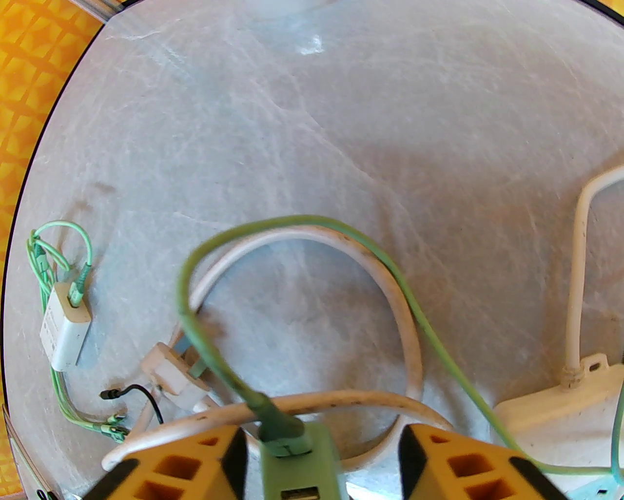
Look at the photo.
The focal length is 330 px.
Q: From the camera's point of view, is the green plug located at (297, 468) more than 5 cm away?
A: Yes.
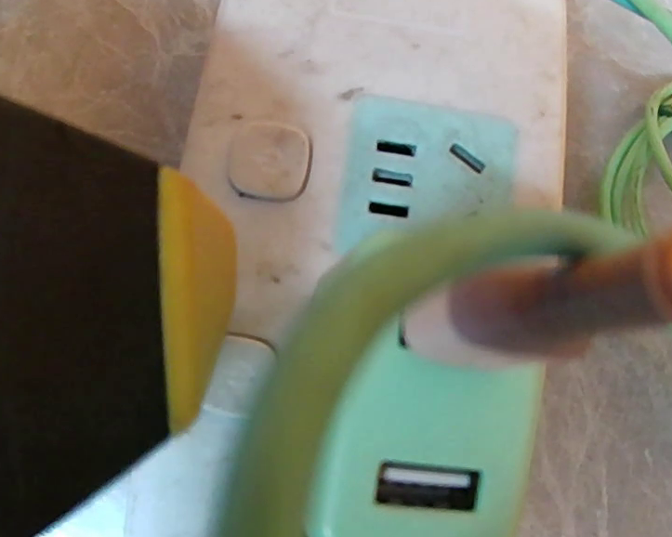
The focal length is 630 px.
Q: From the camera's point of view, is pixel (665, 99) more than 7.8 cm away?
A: Yes.
